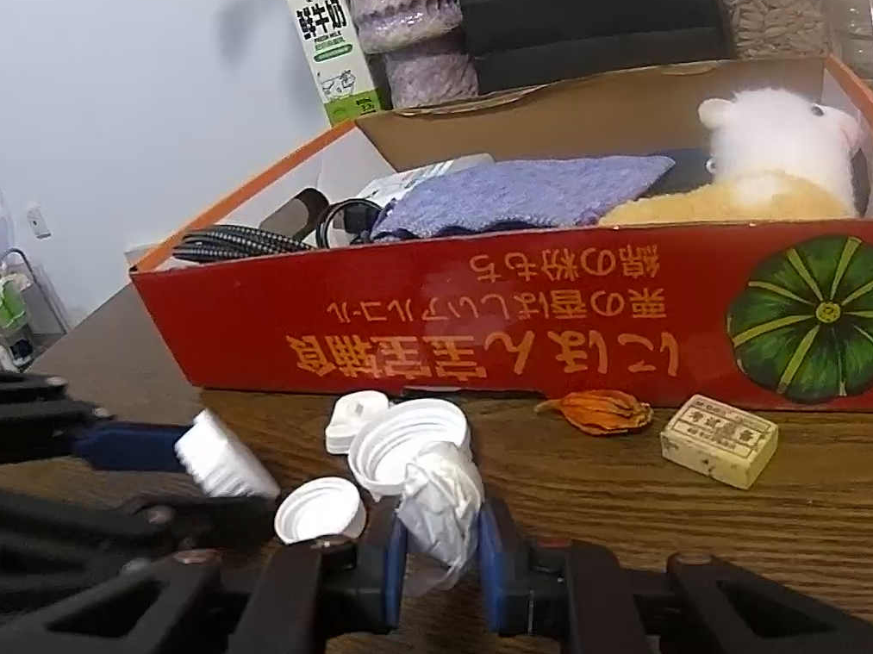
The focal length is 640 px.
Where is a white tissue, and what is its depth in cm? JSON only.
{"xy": [442, 487], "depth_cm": 13.7}
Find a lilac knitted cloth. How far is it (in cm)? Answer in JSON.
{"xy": [519, 191], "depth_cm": 26.3}
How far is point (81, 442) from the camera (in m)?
0.195
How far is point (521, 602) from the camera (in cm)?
9.1
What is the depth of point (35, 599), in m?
0.117
